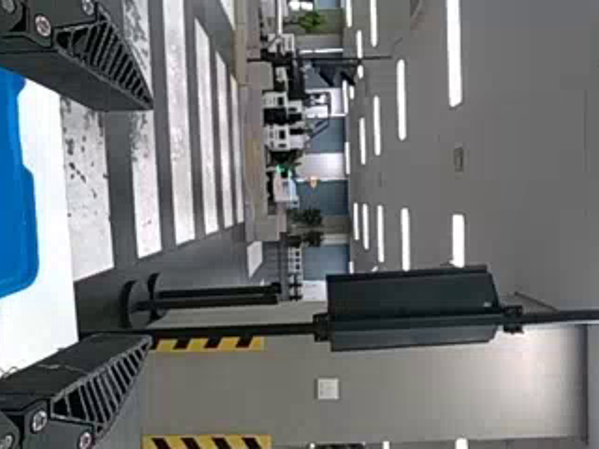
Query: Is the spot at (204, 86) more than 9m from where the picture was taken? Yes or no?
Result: no
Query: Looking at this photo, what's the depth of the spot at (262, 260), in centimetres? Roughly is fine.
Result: 958
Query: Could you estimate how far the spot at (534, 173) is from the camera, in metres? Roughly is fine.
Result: 2.87
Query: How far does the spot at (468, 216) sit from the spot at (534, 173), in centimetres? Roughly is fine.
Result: 126
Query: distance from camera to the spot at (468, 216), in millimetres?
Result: 4095
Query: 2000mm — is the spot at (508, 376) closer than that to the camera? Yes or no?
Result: no
